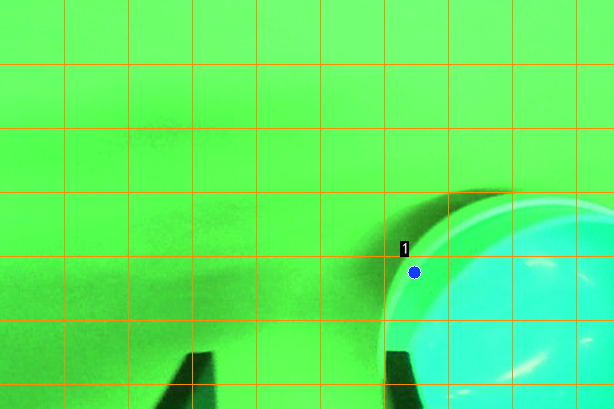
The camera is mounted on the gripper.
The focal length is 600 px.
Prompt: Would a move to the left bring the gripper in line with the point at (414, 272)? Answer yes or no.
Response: no

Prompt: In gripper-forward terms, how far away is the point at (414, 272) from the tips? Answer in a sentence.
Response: Along the gripper's pointing direction, the point at (414, 272) lies ahead of the fingertips by 85 mm.

